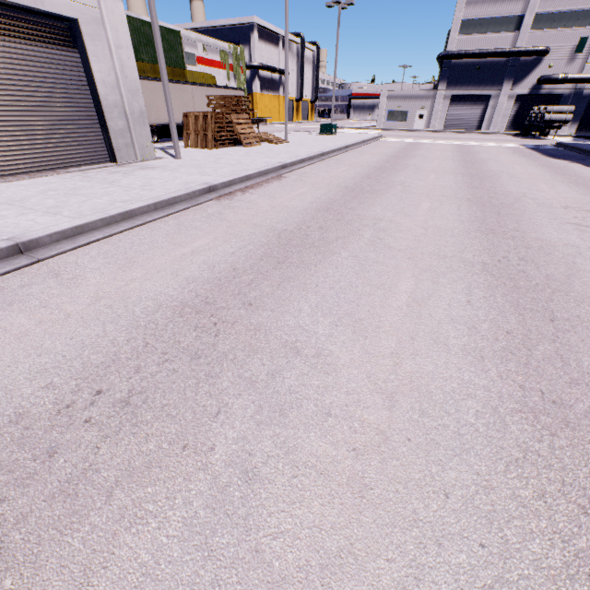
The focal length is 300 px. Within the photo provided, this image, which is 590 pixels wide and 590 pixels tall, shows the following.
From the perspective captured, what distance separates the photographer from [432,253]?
5.33 metres

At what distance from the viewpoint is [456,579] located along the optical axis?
160cm

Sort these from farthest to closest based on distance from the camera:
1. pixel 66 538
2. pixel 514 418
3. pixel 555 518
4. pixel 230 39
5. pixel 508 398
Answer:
pixel 230 39 → pixel 508 398 → pixel 514 418 → pixel 555 518 → pixel 66 538

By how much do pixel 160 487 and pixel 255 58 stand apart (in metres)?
68.3

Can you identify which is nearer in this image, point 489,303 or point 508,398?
point 508,398

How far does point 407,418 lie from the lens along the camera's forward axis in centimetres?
243

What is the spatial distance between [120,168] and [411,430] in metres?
12.8

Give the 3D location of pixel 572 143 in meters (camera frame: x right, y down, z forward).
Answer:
(23.70, -12.93, 25.16)

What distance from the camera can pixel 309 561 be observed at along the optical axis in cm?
165

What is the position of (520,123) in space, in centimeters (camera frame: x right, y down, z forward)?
(3118, -2379, 4081)

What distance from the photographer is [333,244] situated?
18.5 ft

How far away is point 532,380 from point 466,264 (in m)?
2.63

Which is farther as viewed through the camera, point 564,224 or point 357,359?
point 564,224

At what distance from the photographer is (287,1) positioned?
17.9 m

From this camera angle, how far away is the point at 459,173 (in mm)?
12711

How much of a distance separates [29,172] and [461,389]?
13.9 meters

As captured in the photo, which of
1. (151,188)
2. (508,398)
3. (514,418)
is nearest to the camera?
(514,418)

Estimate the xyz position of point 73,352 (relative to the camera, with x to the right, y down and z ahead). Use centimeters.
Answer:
(-228, 59, 303)

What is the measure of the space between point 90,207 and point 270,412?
6.62 m

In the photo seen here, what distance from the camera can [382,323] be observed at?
3.54 metres

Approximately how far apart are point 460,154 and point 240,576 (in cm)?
2317

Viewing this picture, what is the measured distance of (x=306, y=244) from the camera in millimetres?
5609

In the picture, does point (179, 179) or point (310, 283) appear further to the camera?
point (179, 179)
